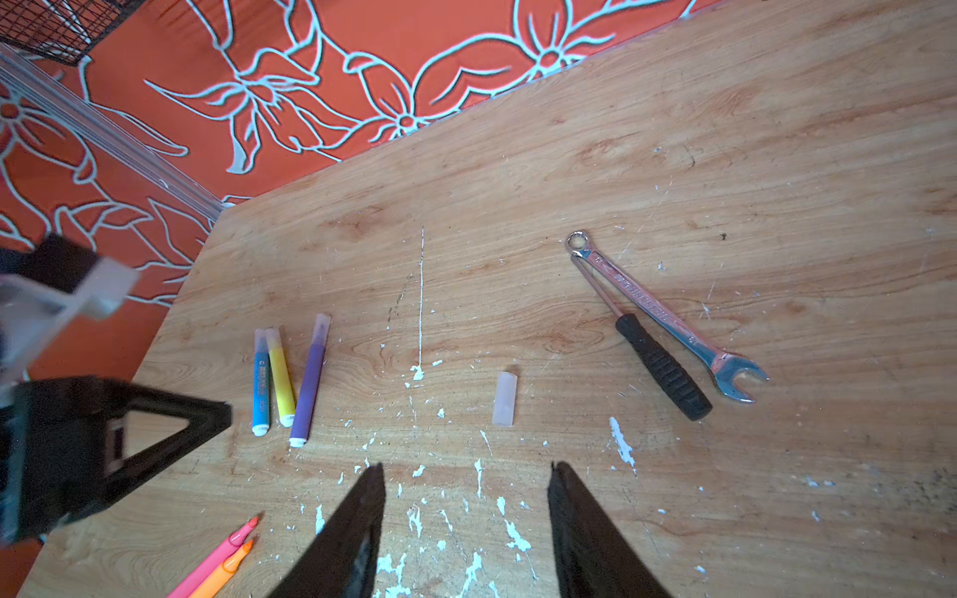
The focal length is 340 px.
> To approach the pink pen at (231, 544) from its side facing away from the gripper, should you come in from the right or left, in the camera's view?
Left.
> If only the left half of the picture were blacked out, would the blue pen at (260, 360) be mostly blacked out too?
Yes.
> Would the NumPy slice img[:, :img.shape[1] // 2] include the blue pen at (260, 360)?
Yes.
